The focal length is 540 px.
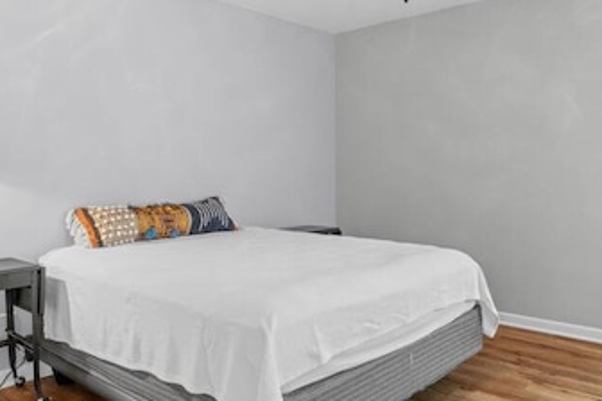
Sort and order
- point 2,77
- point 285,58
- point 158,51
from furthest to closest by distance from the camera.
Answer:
1. point 285,58
2. point 158,51
3. point 2,77

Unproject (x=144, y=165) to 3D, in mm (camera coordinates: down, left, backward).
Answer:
(-251, 1044, -3842)

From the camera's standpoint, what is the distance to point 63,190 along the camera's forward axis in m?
3.49

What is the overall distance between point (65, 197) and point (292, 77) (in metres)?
2.14

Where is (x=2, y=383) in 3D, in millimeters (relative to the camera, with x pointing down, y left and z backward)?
(987, 1599, -3268)

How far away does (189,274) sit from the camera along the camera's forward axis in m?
2.51

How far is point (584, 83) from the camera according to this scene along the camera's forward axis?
11.3 ft

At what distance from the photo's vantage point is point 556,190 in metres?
3.66

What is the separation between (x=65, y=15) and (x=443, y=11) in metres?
2.72

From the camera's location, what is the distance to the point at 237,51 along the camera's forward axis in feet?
14.2

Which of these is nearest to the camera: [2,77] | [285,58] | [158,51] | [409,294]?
[409,294]

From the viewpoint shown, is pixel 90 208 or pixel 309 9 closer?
pixel 90 208

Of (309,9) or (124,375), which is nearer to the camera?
(124,375)

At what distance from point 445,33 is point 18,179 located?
3.16 m

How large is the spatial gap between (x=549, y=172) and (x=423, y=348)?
186 cm

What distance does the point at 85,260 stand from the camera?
2982 millimetres

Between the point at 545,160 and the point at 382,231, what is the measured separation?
1.63m

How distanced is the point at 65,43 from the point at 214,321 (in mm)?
2254

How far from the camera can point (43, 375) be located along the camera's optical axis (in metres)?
3.41

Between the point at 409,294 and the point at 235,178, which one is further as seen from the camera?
the point at 235,178

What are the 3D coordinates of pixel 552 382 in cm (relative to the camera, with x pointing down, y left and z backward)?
(100, -140, -290)

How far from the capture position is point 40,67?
335cm

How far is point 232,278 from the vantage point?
2.38 m
